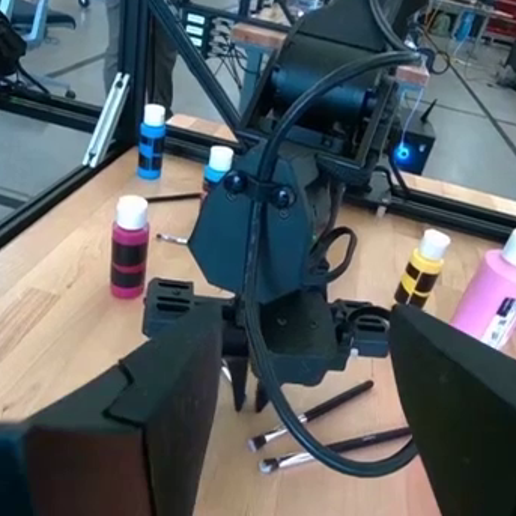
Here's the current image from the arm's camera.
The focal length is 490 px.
Input: To centre the yellow bottle located at [423, 268] in the photo, should the camera be panned right or left?
Output: Right.
Input: A vertical partition drawn in the image halfway between the yellow bottle located at [423, 268] and the pink black-banded bottle located at [133, 229] splits the picture in two. Which part holds the pink black-banded bottle located at [133, 229]: left or right?
Output: Left.
